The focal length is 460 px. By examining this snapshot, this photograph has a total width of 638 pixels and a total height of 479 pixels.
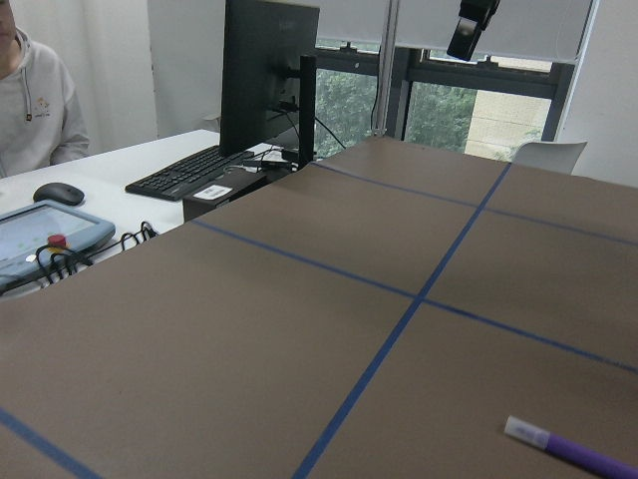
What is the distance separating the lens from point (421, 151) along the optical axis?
50.09 inches

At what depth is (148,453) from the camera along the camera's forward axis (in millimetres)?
379

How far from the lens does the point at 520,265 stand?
0.719m

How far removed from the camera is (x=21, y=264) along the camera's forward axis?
75.0 centimetres

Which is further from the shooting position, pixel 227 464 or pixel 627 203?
pixel 627 203

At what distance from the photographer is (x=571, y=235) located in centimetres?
84.0

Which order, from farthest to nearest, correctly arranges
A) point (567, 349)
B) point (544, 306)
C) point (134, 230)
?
point (134, 230)
point (544, 306)
point (567, 349)

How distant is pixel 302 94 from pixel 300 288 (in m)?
0.699

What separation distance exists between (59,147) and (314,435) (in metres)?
1.486

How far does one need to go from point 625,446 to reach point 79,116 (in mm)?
1672

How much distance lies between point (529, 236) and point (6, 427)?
0.790 m

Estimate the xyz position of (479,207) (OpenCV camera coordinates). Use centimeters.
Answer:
(32.4, -6.9, 93.2)

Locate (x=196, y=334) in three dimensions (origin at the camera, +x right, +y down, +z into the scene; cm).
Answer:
(-13.6, 10.4, 51.6)

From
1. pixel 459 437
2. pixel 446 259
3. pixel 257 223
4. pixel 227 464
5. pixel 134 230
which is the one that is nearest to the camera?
pixel 227 464

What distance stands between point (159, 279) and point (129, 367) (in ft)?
0.544

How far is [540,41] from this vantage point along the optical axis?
6.999 ft

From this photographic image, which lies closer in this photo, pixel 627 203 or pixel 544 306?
pixel 544 306

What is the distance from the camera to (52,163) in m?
1.509

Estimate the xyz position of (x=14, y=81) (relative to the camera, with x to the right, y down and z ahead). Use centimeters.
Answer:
(-88.0, -46.2, 132.9)

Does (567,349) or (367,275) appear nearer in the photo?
(567,349)

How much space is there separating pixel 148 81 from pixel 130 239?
5.354 feet

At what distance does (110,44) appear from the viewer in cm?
220.8

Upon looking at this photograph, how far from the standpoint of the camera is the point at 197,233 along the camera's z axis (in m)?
0.739
